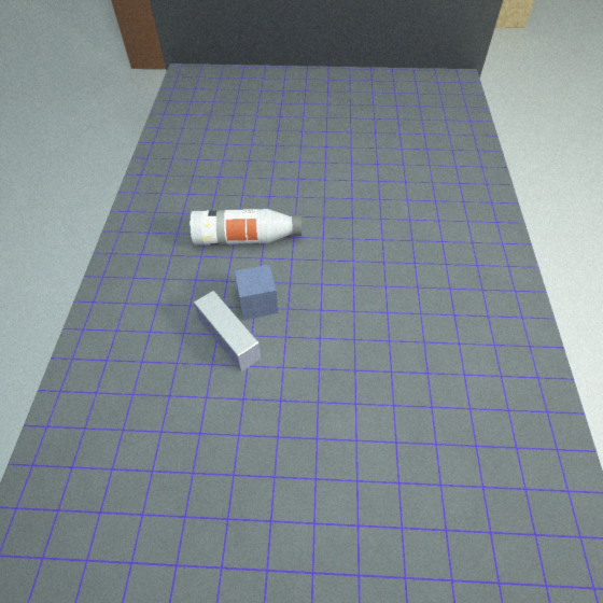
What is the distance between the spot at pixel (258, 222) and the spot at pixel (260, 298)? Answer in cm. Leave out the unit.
12.8
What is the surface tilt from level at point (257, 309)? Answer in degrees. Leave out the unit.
90
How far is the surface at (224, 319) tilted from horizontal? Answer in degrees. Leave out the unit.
0
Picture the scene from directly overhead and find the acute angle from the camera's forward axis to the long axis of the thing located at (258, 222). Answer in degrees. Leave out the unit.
89
